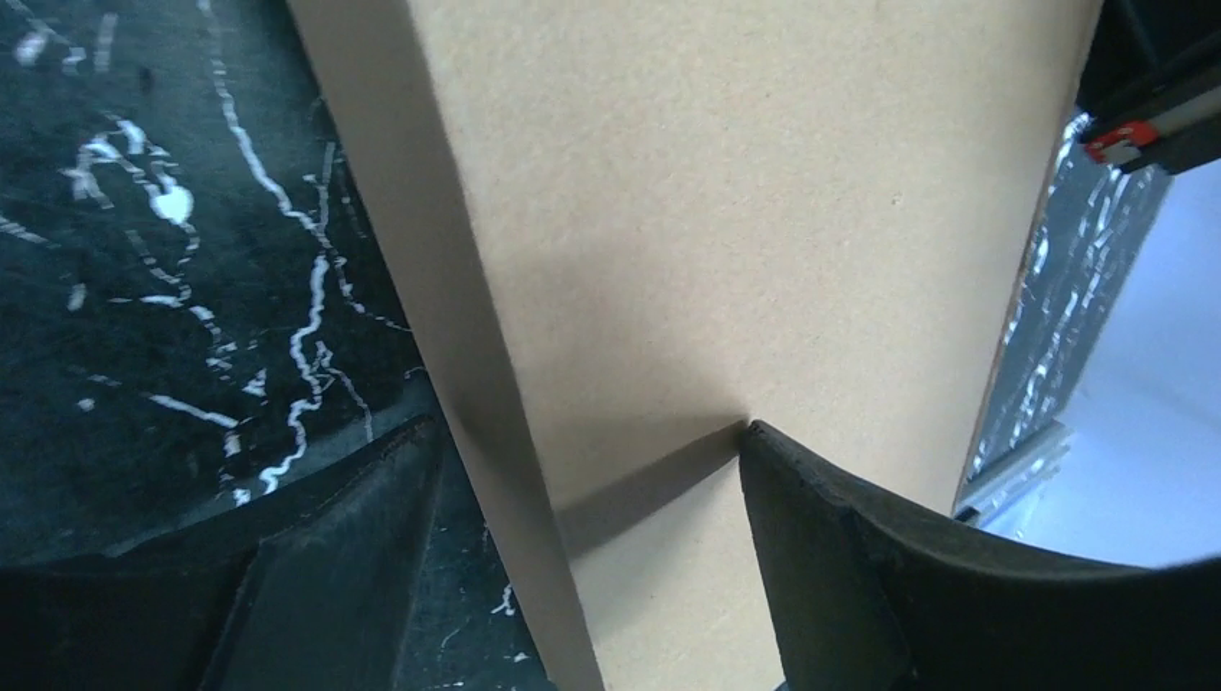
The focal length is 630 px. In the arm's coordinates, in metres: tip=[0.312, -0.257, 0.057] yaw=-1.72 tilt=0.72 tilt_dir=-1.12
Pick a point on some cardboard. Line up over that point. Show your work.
Cardboard: pixel (701, 193)
Going straight down, the gripper lands at: (589, 425)
Gap right in the picture ≈ 0.009 m
Gap up in the picture ≈ 0.058 m
Picture right, in the arm's axes = (cos(yaw), sin(yaw)) = (cos(-1.72), sin(-1.72)) = (-0.149, -0.989)
Picture up, in the arm's axes = (-sin(yaw), cos(yaw)) = (0.989, -0.149)
Move = gap right × picture right + gap up × picture up = 0.009 × (-0.149, -0.989) + 0.058 × (0.989, -0.149) = (0.056, -0.018) m
Goal = tip + move = (0.312, -0.257) + (0.056, -0.018) = (0.368, -0.275) m
Distance to move = √(0.056² + (-0.018)²) = 0.059 m
Already lined up (within 0.02 m)? 0.059 ≥ 0.02, so no
